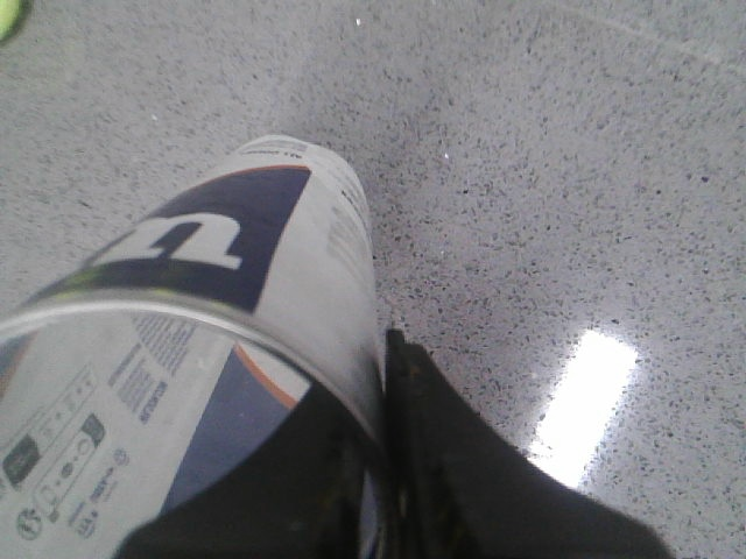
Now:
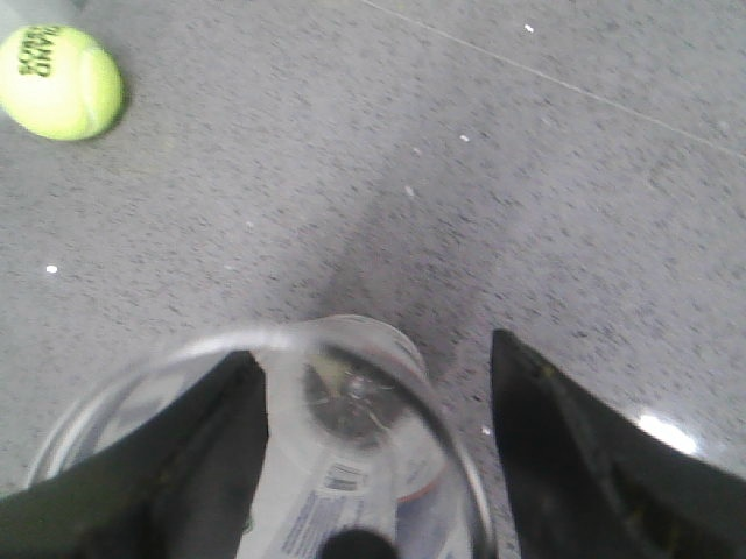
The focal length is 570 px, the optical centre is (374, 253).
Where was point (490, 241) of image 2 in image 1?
[383, 116]
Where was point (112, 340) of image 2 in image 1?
[24, 238]
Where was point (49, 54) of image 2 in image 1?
out of view
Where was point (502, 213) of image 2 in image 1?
[394, 90]
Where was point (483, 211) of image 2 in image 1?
[376, 89]
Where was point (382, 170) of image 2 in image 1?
[281, 57]
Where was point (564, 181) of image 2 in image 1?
[450, 55]
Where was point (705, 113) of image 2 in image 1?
out of view
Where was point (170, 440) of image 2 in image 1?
on the gripper
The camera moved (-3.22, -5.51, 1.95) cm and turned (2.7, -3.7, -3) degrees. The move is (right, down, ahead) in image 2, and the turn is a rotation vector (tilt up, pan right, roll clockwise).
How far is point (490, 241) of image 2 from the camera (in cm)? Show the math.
Same point in image 1: (383, 116)
Lens distortion: small
Without the rotation = (383, 116) rotated by (-2.7, 3.7, 3) degrees = (426, 145)
Disparity in y = 145 − 241 = -96 px
Pixels from centre = 145 − 253 = -108 px
Depth = (focal length × move down − pixels from centre × move ahead) ÷ disparity = (570 × (-5.51) − (-108) × 1.95) ÷ (-96) = (-3140.7 − (-210.6)) ÷ (-96) = -2930.1 ÷ (-96) = 30.5 cm
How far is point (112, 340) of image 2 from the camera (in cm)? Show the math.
Same point in image 1: (24, 238)
Lens distortion: small
Without the rotation = (24, 238) rotated by (-2.7, 3.7, 3) degrees = (74, 248)
Disparity in y = 248 − 340 = -92 px
Pixels from centre = 248 − 253 = -5 px
Depth = (focal length × move down − pixels from centre × move ahead) ÷ disparity = (570 × (-5.51) − (-5) × 1.95) ÷ (-92) = (-3140.7 − (-9.75)) ÷ (-92) = -3130.95 ÷ (-92) = 34.0 cm
